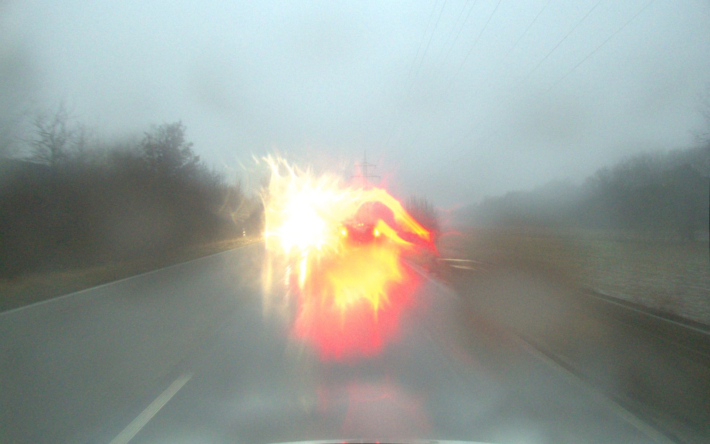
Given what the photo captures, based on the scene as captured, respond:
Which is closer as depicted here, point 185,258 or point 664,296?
point 664,296

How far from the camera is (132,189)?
27803mm

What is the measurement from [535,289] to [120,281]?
9.75 m

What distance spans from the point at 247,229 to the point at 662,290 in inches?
1303

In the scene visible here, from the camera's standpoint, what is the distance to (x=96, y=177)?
25938mm

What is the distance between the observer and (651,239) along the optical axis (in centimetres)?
636

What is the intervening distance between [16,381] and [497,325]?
6.32 metres

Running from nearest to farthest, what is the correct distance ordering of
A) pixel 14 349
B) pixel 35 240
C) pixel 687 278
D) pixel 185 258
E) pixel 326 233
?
pixel 687 278 → pixel 14 349 → pixel 35 240 → pixel 185 258 → pixel 326 233

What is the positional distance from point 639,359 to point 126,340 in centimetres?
602

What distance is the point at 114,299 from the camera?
11.2 meters

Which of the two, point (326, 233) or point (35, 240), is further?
point (326, 233)

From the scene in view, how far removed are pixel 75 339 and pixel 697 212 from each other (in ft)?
24.0

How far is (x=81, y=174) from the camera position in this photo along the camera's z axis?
80.8 feet

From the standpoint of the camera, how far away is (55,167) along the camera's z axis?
25985 mm

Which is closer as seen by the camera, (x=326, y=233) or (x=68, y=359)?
(x=68, y=359)

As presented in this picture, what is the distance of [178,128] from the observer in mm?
36749

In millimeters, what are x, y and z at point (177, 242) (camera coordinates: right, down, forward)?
(-10757, 1337, 34980)

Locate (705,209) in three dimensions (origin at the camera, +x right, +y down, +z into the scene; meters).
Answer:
(3.33, -0.09, 5.78)

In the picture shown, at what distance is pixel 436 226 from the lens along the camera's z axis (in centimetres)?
4363

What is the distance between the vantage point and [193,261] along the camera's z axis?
2144cm

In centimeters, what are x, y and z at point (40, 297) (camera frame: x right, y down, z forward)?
(-626, 146, 1166)

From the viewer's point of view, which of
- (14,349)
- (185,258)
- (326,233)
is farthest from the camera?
(326,233)

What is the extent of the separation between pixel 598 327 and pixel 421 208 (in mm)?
35381
